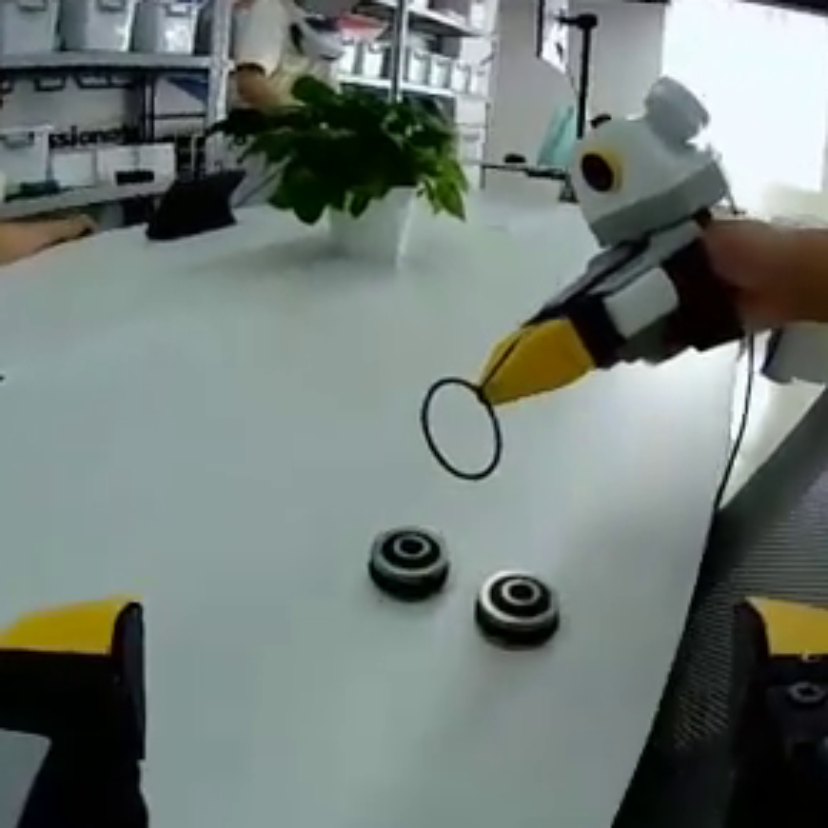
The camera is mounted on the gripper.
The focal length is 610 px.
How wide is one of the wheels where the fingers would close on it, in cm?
4.1 centimeters

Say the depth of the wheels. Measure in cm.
29.9 centimeters

